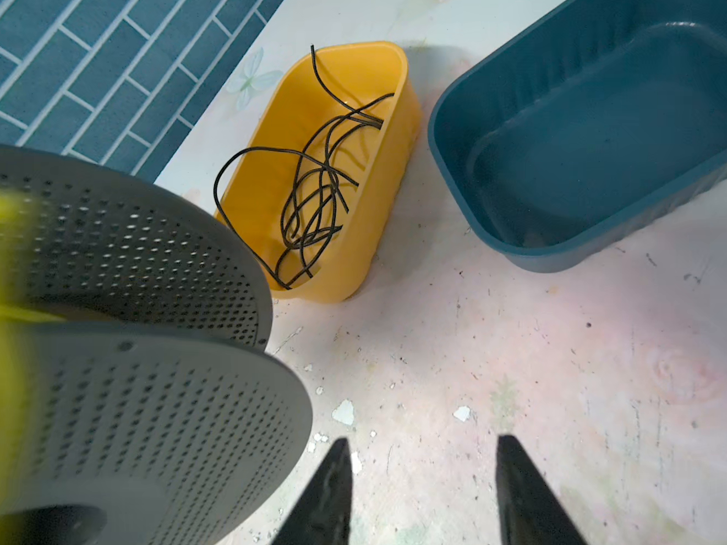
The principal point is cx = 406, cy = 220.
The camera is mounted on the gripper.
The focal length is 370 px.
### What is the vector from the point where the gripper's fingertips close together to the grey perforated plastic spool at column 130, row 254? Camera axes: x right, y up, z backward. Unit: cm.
[-10.4, 4.7, -4.0]

